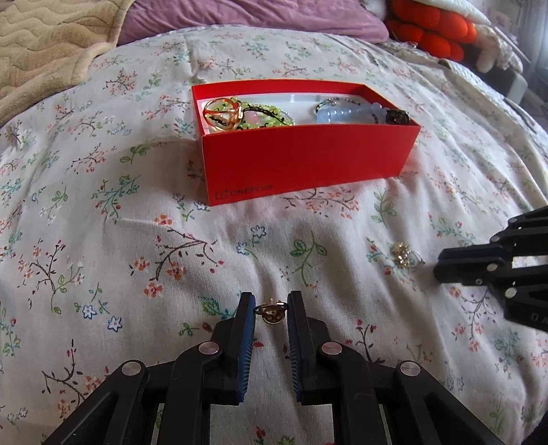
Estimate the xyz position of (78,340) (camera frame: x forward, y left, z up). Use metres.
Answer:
(0.101, 0.112, -0.063)

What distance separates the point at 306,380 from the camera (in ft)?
0.220

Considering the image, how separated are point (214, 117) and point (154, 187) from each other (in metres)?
0.068

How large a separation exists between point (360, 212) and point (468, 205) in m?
0.136

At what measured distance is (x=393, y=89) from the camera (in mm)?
356

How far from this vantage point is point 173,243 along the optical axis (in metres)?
0.139

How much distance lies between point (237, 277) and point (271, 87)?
0.558ft

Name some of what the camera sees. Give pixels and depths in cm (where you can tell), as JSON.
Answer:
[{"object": "red box", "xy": [308, 164], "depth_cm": 17.3}, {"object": "gold pendant", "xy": [223, 114], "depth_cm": 17.6}, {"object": "small gold ring", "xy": [270, 312]}, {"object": "blue bead bracelet", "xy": [349, 114]}, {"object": "floral bedspread", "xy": [103, 240], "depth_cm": 13.9}]

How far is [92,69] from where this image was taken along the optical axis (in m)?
0.288

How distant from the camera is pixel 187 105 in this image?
0.250 meters

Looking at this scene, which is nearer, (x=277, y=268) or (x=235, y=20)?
(x=277, y=268)

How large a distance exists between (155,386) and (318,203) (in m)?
0.153

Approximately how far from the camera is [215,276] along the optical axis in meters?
0.134

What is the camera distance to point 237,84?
7.58 inches

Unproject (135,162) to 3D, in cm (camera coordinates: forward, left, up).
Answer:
(18.2, 11.6, 5.6)

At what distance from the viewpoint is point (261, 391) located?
0.103m

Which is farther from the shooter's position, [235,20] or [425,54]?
[425,54]

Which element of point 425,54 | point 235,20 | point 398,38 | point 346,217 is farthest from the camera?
point 398,38
